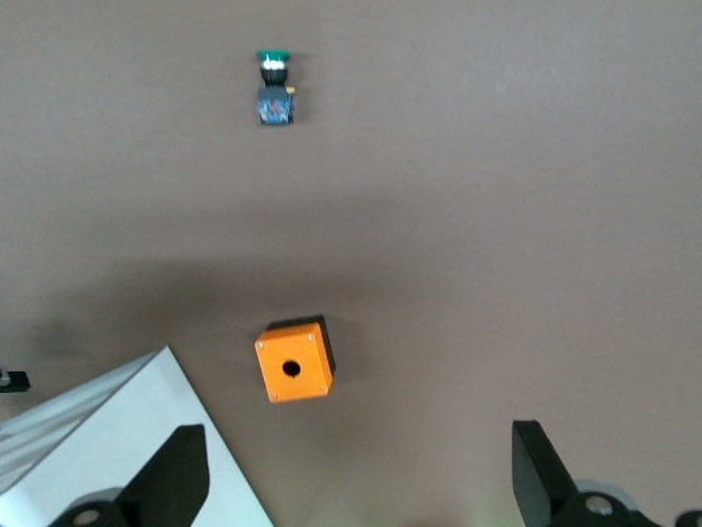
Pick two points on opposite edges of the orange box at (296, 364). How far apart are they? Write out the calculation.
Real span ~ 9.4 cm
Edges: (288, 321), (303, 399)
Span in the image = sqrt((303 - 288)**2 + (399 - 321)**2) = 79 px
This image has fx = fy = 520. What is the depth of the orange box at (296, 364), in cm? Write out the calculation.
Depth = focal length * real span / span in the image = 520 * 9.4 / 79 = 61.9 cm
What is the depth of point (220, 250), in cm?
64.0
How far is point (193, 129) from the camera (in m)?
0.608
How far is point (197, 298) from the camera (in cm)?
65.6
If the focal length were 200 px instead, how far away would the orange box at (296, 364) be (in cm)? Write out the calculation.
Depth = focal length * real span / span in the image = 200 * 9.4 / 79 = 23.8 cm
